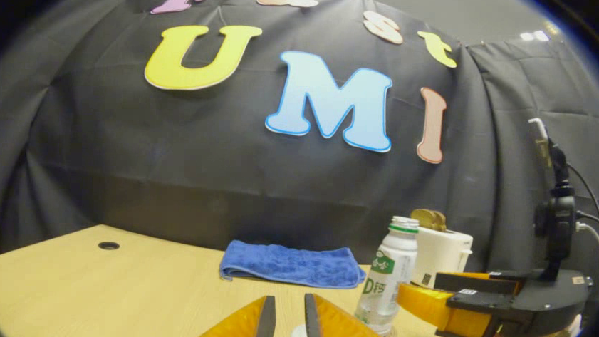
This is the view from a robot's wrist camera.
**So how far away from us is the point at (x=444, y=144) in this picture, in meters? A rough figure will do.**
0.74

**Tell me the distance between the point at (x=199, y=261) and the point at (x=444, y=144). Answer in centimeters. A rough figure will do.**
92

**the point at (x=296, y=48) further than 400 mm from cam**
Yes.

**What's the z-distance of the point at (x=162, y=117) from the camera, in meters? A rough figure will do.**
0.56

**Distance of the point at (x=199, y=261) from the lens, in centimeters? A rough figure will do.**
48

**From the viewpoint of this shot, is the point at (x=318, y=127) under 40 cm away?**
No.

